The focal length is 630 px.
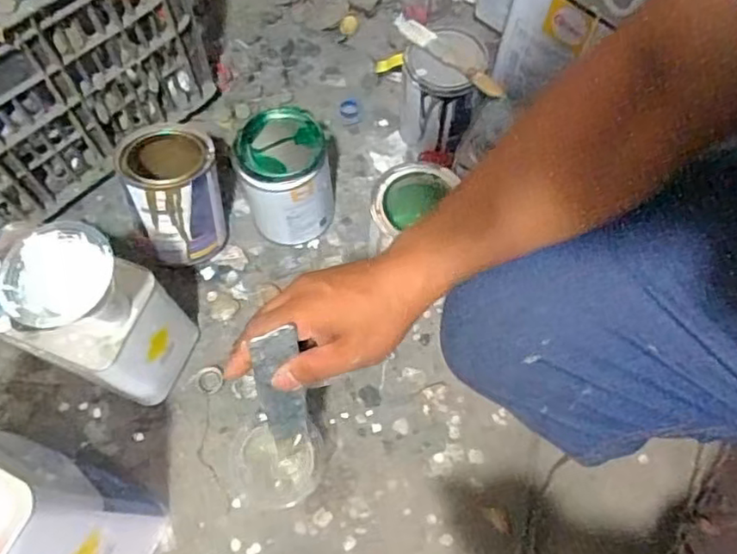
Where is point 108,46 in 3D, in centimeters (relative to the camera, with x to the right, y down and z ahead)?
(-29.2, -25.9, 70.8)

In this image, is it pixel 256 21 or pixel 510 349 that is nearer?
pixel 510 349

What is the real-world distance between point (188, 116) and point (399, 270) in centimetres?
57.0

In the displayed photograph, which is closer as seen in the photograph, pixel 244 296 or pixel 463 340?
pixel 463 340

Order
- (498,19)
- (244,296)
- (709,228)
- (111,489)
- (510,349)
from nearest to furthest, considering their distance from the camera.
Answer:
1. (709,228)
2. (510,349)
3. (111,489)
4. (244,296)
5. (498,19)

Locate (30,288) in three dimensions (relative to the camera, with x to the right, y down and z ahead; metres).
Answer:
(-0.281, 0.009, 0.523)

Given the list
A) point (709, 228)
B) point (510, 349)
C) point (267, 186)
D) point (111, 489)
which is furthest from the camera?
point (267, 186)

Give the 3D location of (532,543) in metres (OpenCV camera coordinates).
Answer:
(0.174, 0.282, 0.670)

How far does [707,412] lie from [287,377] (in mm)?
288

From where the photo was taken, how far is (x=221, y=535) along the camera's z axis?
67.0cm

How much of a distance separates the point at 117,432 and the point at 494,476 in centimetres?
42.5

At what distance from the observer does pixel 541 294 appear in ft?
1.486

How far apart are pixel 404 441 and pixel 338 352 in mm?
315

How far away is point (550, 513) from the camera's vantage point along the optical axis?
2.238ft

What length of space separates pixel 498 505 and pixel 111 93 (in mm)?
654

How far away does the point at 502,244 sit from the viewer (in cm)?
42.9

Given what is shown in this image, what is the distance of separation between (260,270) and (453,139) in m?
0.307

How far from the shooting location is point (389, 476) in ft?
2.258

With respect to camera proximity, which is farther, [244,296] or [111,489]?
[244,296]

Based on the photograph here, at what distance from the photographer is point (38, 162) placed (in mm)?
748

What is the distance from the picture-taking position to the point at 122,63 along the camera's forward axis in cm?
74.0

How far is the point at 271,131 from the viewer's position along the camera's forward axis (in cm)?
72.0

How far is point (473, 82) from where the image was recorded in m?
0.759
